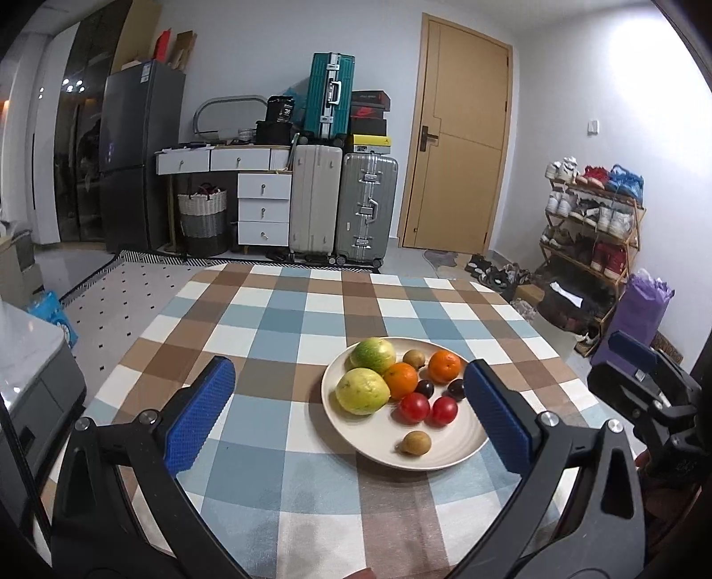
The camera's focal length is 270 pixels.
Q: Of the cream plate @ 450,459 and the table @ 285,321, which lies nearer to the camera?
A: The cream plate.
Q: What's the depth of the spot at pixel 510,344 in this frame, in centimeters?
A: Roughly 40.9 cm.
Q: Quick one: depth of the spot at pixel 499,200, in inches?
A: Roughly 87.3 in.
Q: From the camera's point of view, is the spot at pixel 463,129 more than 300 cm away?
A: No.
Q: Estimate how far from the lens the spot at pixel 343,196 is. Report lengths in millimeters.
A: Roughly 1655 mm.
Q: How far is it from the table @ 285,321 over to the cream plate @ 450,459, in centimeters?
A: Roughly 30.3 cm.
